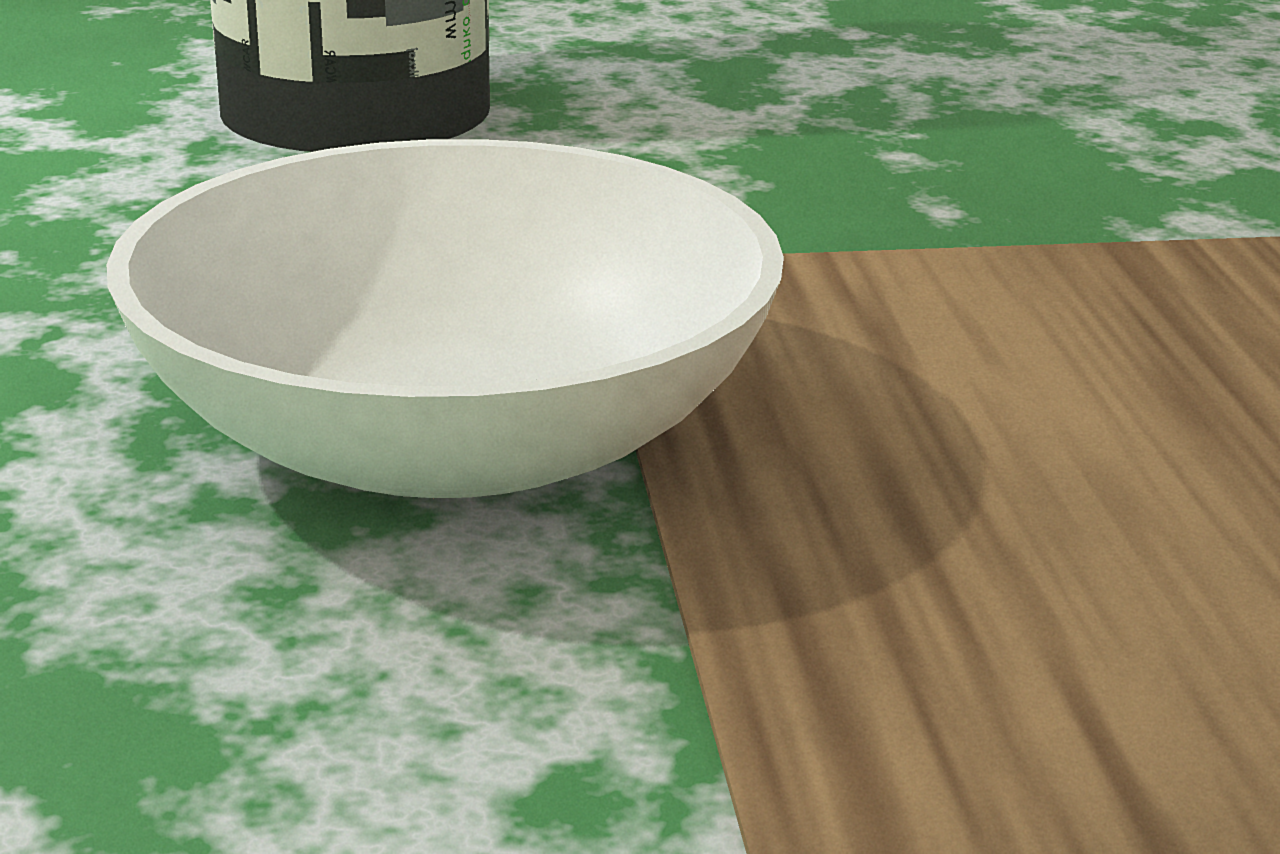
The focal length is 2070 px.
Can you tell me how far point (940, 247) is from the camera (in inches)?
15.09

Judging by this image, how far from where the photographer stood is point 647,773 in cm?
23.8

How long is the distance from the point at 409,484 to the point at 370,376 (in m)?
0.048

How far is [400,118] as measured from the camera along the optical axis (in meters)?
0.423

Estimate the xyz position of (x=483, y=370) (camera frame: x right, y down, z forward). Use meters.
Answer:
(-0.024, -0.009, 0.320)

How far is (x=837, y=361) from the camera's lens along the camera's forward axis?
335 mm

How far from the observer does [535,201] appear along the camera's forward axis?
1.113 ft

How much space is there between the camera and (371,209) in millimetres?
337

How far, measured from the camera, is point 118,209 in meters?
0.394

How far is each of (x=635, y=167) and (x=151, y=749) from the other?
133 mm

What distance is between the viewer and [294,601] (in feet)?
0.885

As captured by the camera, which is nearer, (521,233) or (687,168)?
(521,233)

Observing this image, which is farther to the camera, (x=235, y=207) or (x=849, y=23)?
(x=849, y=23)

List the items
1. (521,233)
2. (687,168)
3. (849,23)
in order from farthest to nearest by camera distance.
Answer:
(849,23) > (687,168) > (521,233)

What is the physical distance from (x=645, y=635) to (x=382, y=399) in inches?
1.77

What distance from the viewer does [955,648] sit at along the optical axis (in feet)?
0.852

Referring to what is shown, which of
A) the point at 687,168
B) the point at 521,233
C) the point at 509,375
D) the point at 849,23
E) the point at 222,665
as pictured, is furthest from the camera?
the point at 849,23

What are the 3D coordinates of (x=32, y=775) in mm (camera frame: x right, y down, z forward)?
(-69, 40, 236)

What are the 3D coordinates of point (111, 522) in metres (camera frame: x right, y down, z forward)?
(-0.073, 0.013, 0.287)

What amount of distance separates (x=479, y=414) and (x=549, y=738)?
1.66 inches

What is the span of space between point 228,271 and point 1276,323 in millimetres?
175

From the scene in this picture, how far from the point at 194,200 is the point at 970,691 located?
0.143m
